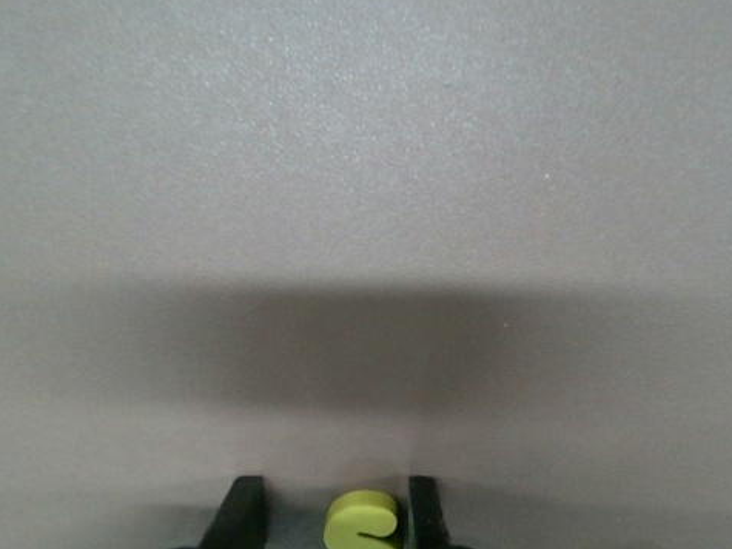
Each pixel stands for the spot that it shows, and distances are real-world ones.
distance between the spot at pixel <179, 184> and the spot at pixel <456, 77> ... 0.071 m
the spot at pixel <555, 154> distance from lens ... 0.143 m
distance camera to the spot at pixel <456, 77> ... 0.142 m
